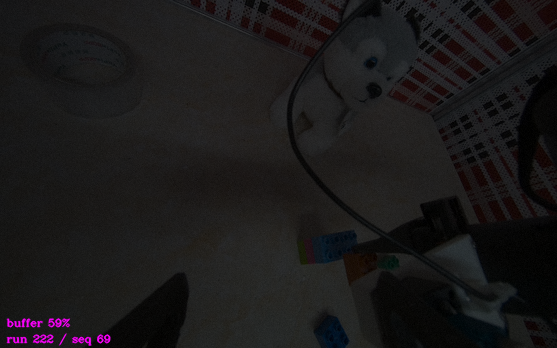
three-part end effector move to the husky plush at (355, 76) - 10 centimetres right, 8 centimetres up and 21 centimetres forward
